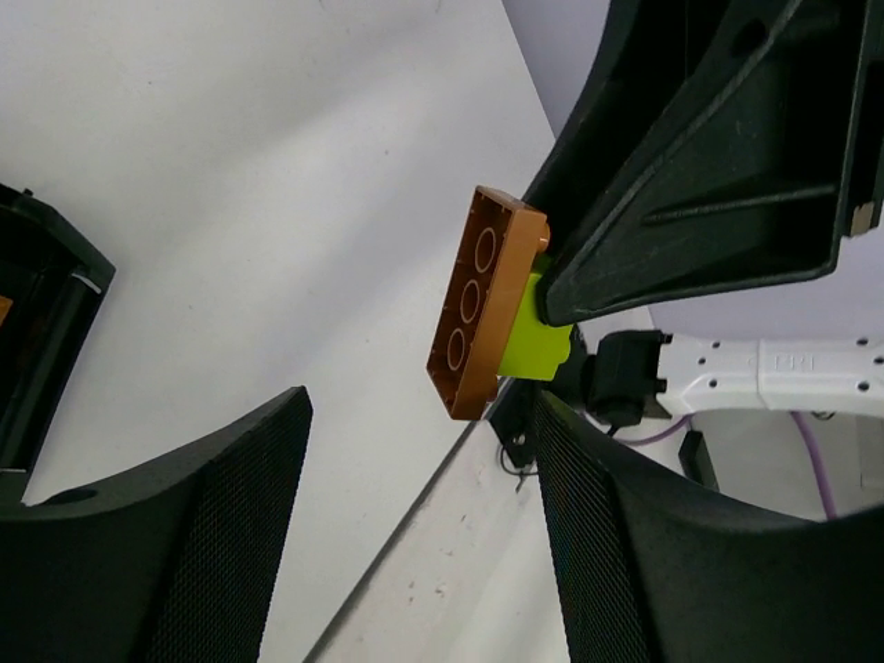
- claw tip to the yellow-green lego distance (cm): 4
